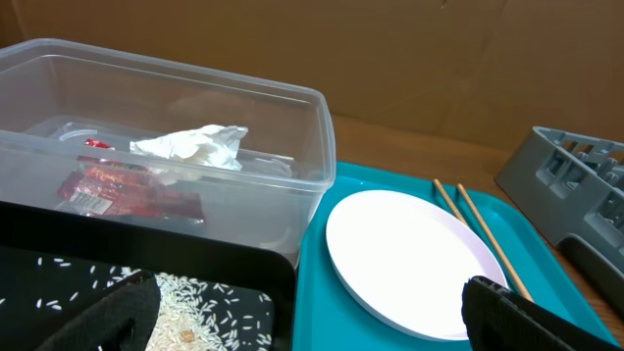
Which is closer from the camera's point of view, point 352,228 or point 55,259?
point 55,259

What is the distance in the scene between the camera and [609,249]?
362mm

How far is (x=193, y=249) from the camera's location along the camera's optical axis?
251mm

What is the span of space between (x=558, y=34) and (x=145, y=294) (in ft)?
2.318

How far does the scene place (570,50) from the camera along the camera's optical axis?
21.82 inches

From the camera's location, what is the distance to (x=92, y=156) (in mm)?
216

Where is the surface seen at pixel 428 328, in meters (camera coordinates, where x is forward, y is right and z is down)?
(0.271, 0.100, 0.132)

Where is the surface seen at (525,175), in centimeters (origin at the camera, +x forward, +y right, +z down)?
(48.8, 33.0, -0.1)

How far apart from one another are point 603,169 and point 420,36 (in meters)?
0.384

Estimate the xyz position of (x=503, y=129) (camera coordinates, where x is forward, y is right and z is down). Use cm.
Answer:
(64.2, 38.9, -9.3)

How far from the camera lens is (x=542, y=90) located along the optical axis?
0.595m

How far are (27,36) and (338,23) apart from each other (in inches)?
21.24

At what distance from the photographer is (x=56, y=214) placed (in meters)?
0.236

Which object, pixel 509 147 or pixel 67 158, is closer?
pixel 67 158

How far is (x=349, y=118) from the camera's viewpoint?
2.050ft

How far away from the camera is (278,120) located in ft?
1.299

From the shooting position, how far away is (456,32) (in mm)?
537

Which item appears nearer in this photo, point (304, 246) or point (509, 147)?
point (304, 246)

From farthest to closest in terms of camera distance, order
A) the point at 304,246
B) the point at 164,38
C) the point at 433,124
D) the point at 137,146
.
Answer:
the point at 433,124, the point at 164,38, the point at 137,146, the point at 304,246

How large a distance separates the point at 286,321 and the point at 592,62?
692 millimetres

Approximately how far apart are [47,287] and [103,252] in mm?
40

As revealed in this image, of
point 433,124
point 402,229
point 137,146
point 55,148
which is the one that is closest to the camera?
point 55,148

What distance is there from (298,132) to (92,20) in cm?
43.4
